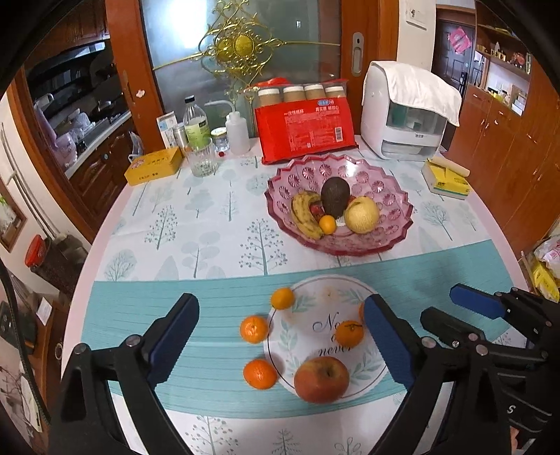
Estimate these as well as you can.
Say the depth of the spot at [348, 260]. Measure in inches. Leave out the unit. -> 14.4
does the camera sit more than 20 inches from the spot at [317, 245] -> no
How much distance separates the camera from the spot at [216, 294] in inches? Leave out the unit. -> 13.4
